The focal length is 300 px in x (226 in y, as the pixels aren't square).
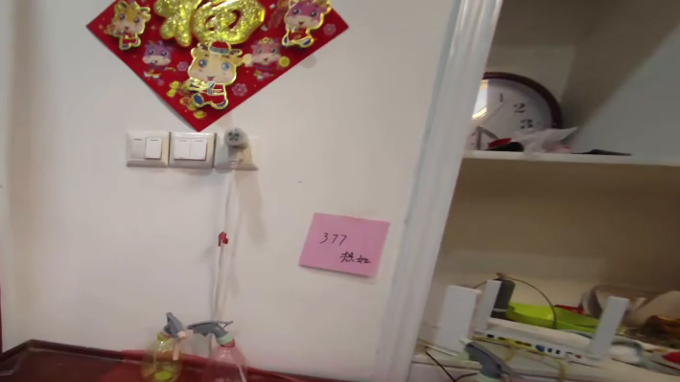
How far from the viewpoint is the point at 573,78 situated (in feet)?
3.661

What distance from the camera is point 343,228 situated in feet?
1.986

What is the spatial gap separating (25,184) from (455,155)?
2.659ft

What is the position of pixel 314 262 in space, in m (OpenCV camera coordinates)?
(-0.041, 0.176, 0.585)

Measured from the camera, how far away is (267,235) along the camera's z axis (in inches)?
22.49

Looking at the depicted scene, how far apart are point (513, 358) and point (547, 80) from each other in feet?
4.586

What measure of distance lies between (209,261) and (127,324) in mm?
263

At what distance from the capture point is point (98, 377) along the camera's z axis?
37.9cm

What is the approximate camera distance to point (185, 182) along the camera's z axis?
536mm

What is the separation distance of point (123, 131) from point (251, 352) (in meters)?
0.644

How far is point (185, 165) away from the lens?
538mm

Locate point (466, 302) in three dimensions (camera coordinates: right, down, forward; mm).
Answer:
(243, 296, 685)

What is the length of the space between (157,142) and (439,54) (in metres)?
0.500

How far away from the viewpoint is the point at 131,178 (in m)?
0.511

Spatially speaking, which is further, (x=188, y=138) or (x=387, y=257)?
(x=387, y=257)

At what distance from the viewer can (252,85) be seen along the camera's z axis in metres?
0.586

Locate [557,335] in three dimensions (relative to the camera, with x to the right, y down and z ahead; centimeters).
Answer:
(48.3, 45.3, 85.4)

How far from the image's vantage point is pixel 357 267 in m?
0.602

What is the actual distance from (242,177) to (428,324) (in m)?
0.604
